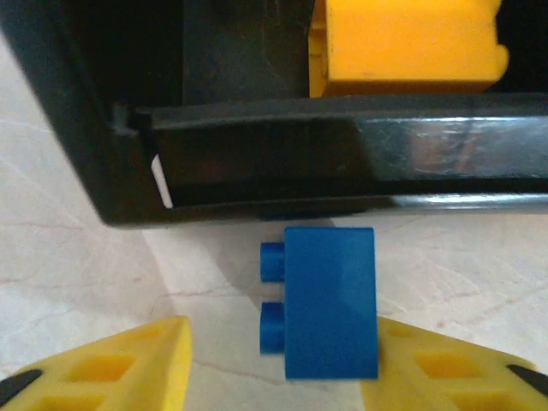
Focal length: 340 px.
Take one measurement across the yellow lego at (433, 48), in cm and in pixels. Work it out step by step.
Actual size ≈ 5.2 cm
Edge pixels: (309, 48), (505, 48)
Size in the image = 505 - 309 = 196 px
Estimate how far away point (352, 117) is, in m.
0.061
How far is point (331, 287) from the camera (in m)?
0.070
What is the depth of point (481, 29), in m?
0.074
